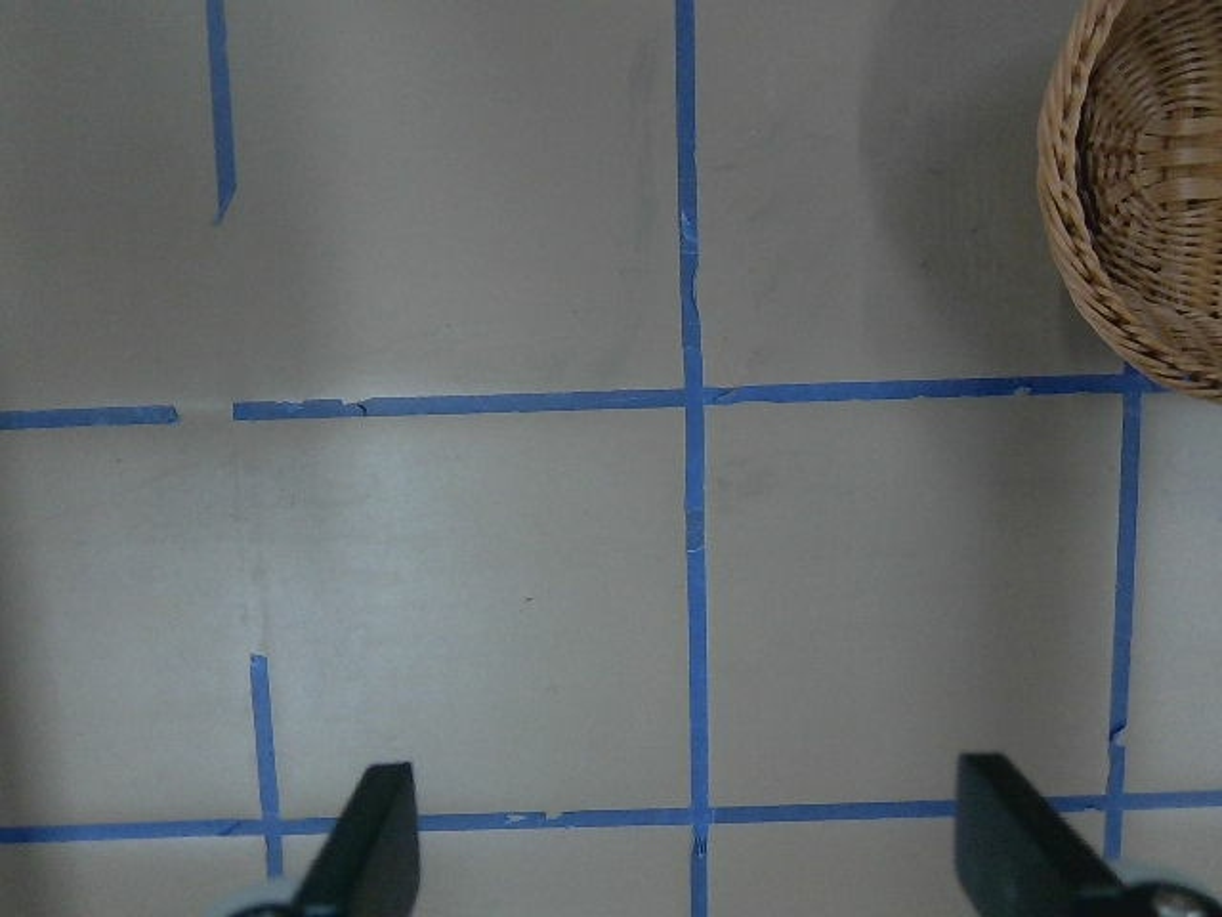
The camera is 47.6 cm above the tabletop.
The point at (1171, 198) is 1.5 cm above the tabletop.
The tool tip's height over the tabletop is 32.5 cm.
